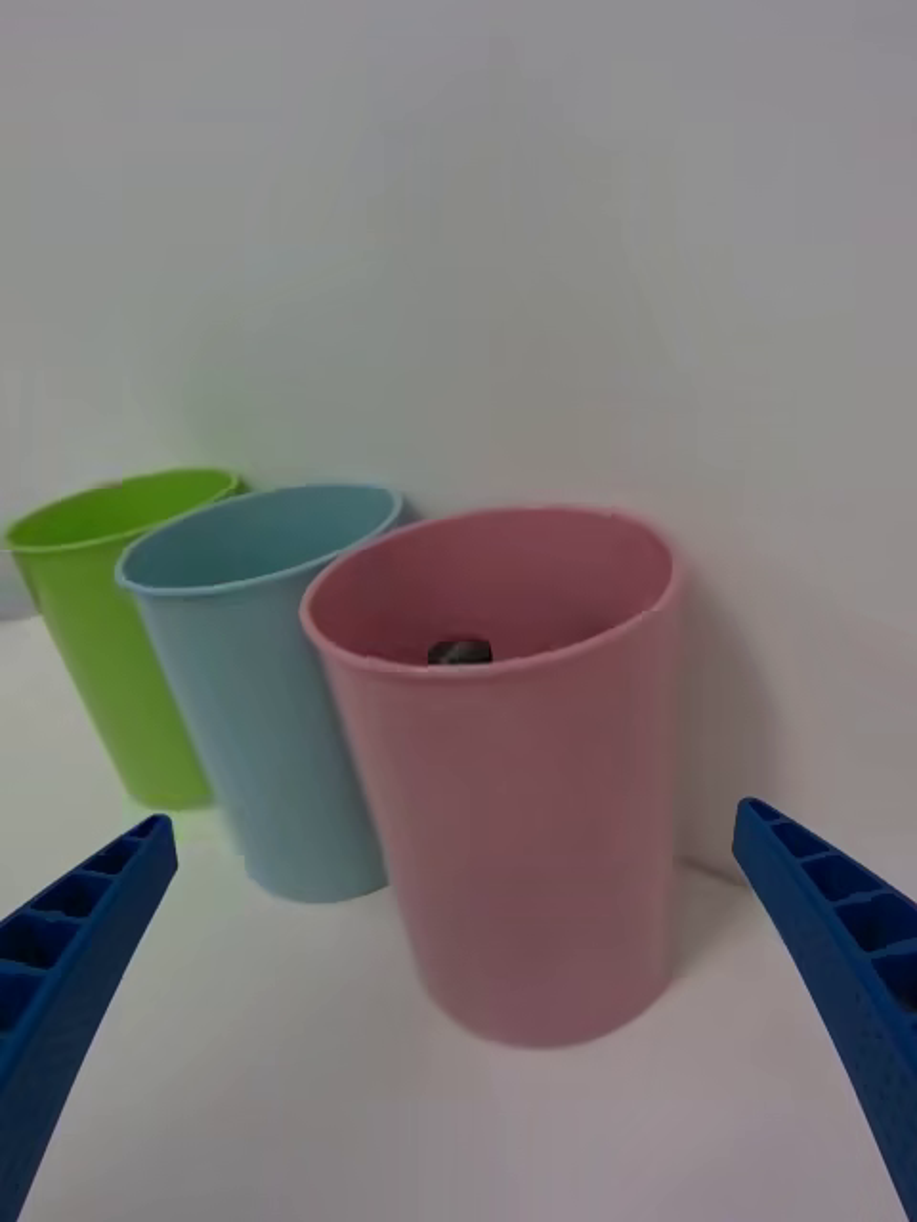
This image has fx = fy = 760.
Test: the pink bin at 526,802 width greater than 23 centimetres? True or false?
False
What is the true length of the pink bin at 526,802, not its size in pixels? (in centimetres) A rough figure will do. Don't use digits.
Twenty-six centimetres
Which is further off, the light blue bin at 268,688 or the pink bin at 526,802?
The light blue bin
